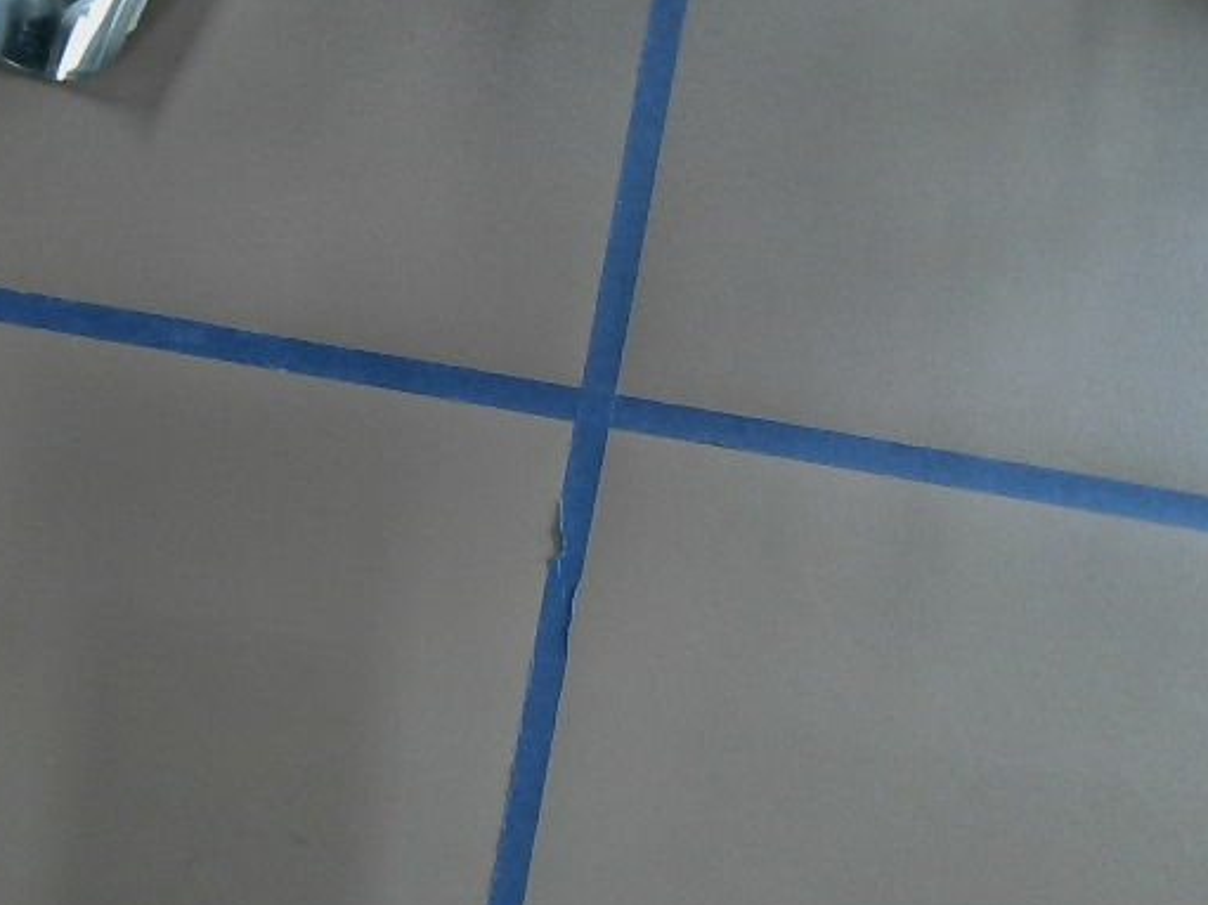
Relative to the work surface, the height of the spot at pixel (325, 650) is 0.0 inches.
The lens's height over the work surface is 12.6 inches.
